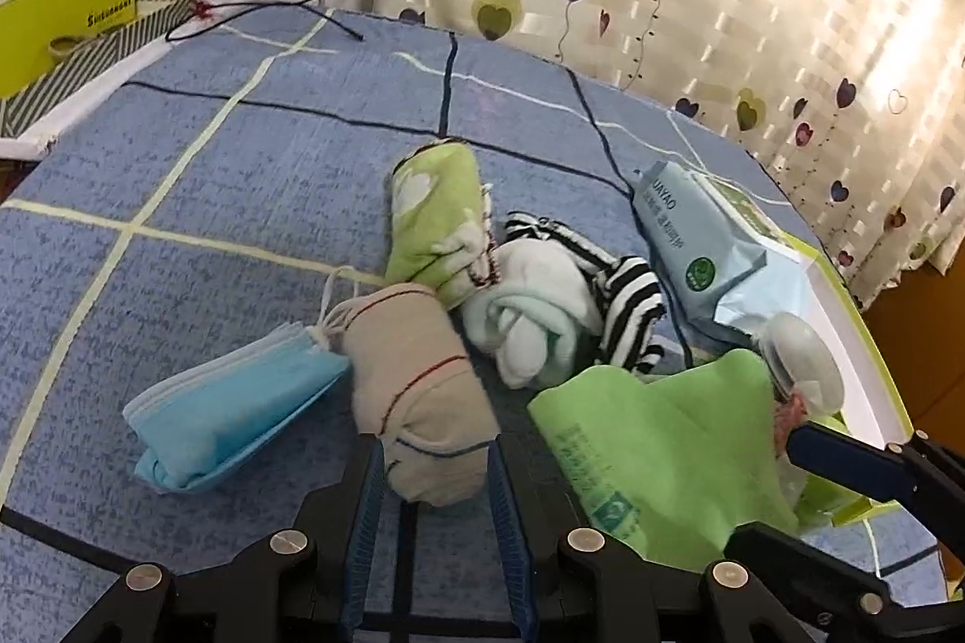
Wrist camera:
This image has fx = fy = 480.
Input: Which direction should a lid resting on the beige sock at <418, 393> be shifted in the image to cover the blue face mask instead, right or left?
Output: left
Input: If the beige sock at <418, 393> were knocked directly away from the blue face mask, would it slide toward the left or right edge of the picture?
Output: right
